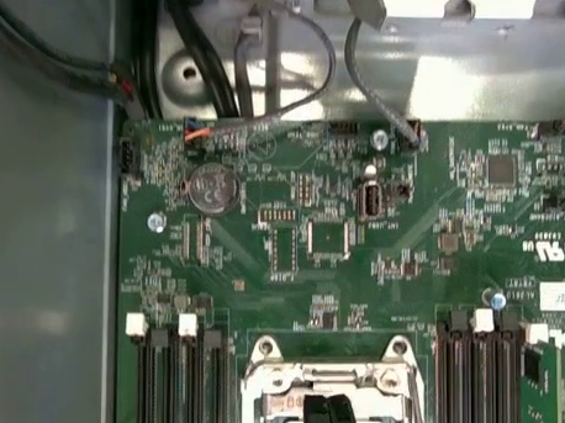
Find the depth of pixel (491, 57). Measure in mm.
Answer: That's 221 mm.
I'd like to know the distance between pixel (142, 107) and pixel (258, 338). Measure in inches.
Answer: They're about 4.2 in apart.
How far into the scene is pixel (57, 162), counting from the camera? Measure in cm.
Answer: About 16.1 cm from the camera.
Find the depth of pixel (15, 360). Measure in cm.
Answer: I'd estimate 13.5 cm.
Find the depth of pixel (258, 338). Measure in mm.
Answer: I'd say 204 mm.
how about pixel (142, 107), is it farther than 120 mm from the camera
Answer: Yes
